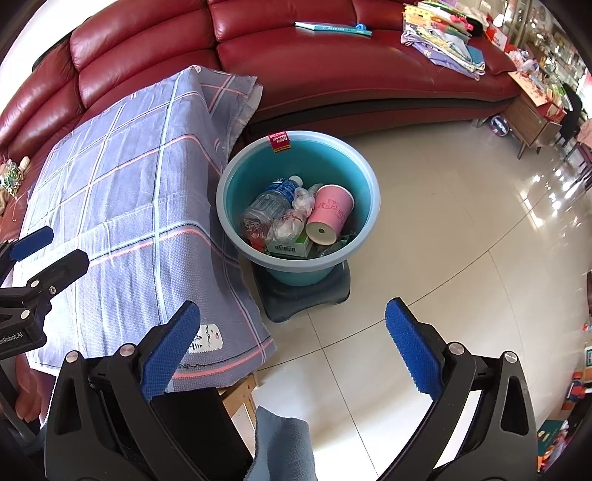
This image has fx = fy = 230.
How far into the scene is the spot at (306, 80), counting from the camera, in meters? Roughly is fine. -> 0.50 meters
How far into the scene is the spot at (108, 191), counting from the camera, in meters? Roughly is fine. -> 0.26 meters
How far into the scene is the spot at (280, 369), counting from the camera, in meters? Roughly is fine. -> 0.58 meters
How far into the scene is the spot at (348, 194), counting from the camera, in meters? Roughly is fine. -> 0.37 meters
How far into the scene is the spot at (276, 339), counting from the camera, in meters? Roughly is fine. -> 0.62 meters
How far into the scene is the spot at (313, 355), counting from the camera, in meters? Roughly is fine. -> 0.60 meters
